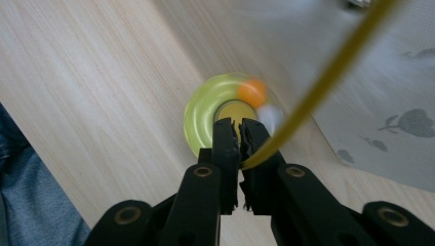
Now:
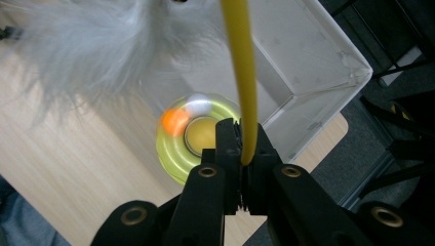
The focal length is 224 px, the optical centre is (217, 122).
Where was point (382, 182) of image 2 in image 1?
out of view
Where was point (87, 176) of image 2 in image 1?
[141, 135]
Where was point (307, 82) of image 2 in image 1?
out of view
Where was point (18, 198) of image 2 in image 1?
[35, 155]
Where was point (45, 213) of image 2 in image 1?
[68, 187]
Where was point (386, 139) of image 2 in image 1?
out of view
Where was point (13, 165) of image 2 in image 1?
[26, 96]
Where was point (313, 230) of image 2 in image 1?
on the gripper
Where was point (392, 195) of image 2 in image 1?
out of view
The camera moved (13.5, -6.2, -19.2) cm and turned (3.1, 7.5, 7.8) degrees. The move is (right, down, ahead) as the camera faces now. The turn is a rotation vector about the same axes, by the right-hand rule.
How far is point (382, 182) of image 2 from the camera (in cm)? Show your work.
In image 1: out of view, so can't triangulate
Estimated depth ≈ 119.0 cm
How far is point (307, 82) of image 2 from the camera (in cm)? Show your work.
In image 1: out of view, so can't triangulate
Estimated depth ≈ 44.9 cm
